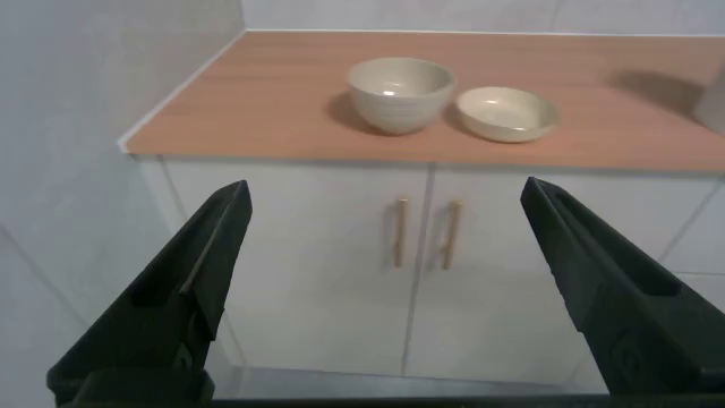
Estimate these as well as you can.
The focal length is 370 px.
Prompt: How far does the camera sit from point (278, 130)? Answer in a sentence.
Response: The camera sees point (278, 130) at a depth of 512 millimetres.

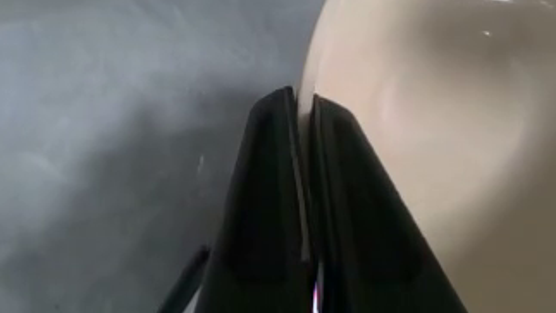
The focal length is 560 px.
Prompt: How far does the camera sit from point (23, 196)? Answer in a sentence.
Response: The camera sees point (23, 196) at a depth of 655 millimetres.

